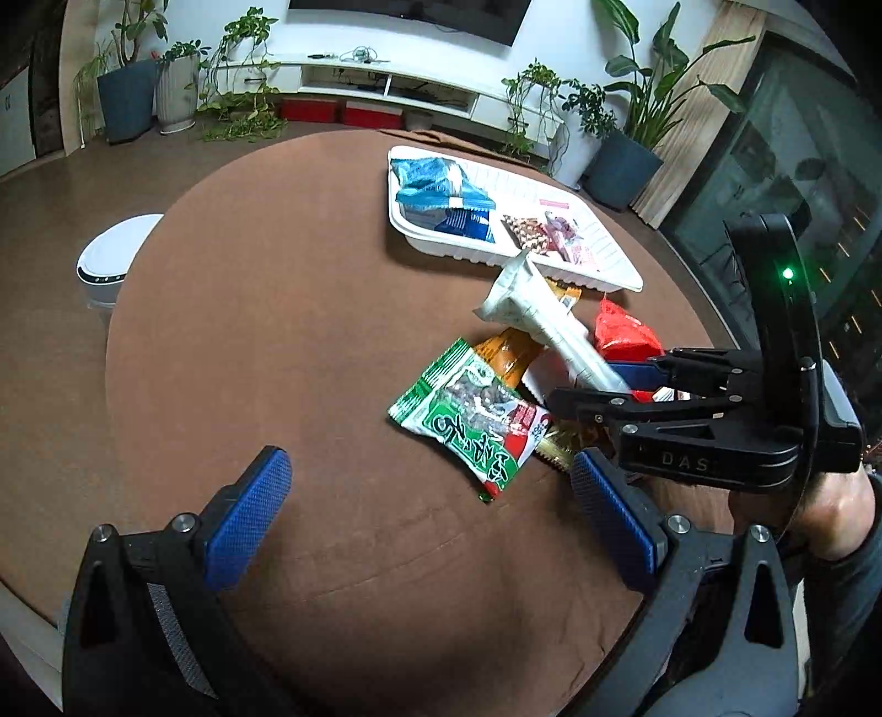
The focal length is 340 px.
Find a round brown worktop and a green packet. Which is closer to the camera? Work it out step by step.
Round brown worktop: pixel (276, 309), depth ≈ 23.0 cm
Green packet: pixel (469, 419), depth ≈ 20.6 cm
Depths: 20.6 < 23.0
Answer: green packet
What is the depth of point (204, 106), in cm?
125.8
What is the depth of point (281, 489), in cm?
10.1
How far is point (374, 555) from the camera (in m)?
0.155
